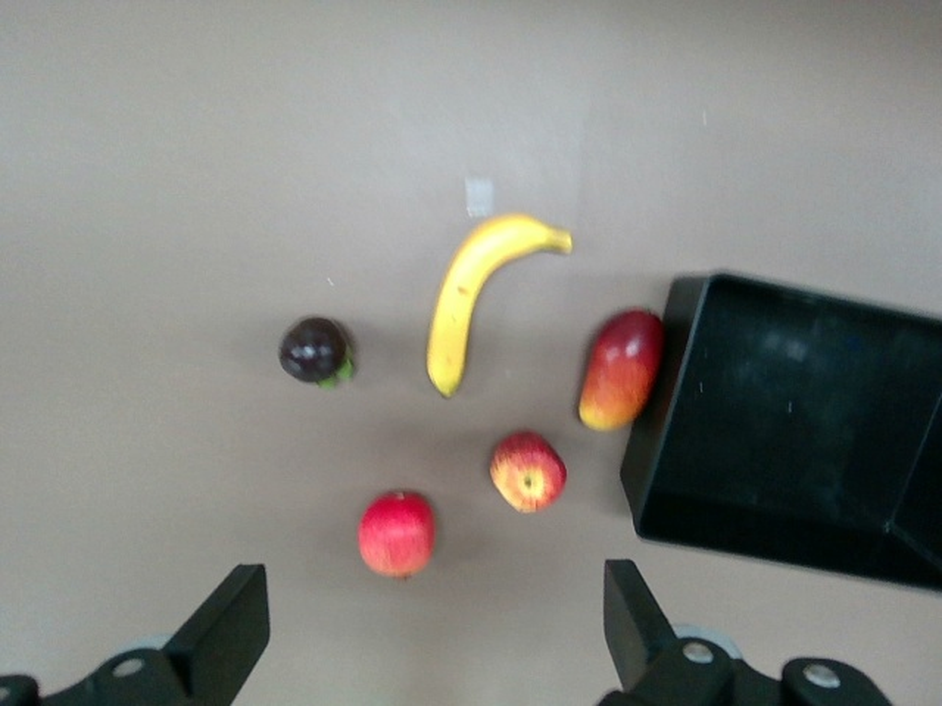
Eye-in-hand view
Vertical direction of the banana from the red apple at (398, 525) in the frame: up
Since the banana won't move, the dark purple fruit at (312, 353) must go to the right in the image to meet it.
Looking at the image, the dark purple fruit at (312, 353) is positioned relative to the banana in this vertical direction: down.
